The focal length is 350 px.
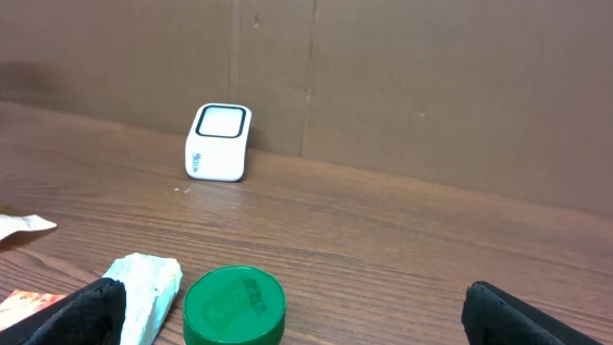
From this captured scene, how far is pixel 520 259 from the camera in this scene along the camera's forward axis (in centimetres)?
43.7

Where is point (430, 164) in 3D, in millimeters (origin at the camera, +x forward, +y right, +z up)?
(595, 207, 13)

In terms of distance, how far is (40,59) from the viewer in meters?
0.74

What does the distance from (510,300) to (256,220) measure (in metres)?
0.39

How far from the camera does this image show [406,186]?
0.59 m

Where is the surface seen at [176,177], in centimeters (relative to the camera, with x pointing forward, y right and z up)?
(53.8, -20.0, -0.8)

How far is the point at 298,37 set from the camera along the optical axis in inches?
22.43

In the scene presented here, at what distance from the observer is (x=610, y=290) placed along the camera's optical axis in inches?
15.80

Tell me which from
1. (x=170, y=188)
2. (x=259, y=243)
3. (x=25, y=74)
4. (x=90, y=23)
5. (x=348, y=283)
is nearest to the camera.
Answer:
(x=348, y=283)

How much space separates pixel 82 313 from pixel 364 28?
54.4 cm

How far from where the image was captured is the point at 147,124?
72.8cm

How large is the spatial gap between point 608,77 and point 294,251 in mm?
478

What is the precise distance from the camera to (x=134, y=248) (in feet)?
1.26

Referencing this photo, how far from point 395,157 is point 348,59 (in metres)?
0.18

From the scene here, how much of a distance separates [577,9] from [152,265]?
59.0 centimetres

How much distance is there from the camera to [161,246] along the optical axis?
0.39m

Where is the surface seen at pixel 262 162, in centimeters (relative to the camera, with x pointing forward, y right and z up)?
(61.8, -7.7, 1.7)

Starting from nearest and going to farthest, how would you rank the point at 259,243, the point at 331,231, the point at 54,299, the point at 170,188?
the point at 54,299 → the point at 259,243 → the point at 331,231 → the point at 170,188

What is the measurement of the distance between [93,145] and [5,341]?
652 mm

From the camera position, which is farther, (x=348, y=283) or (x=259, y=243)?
(x=259, y=243)

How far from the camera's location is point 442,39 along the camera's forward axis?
515 millimetres

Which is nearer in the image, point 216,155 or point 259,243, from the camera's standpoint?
point 259,243

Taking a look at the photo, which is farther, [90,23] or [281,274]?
[90,23]
